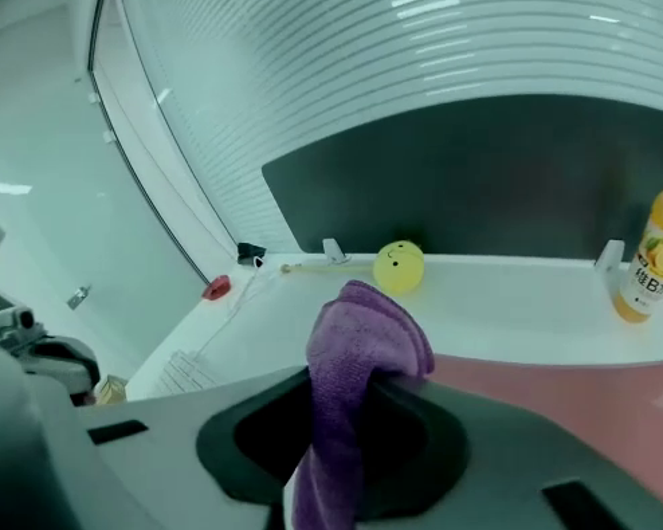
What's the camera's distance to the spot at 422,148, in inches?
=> 9.5 in from the camera.
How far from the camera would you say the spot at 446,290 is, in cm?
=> The spot at 446,290 sits about 28.8 cm away.
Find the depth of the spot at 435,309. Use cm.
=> The camera is 27.1 cm from the spot at 435,309.
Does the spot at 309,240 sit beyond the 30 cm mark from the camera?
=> yes
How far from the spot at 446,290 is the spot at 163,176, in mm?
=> Close to 2091 mm.
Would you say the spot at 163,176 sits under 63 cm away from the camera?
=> no
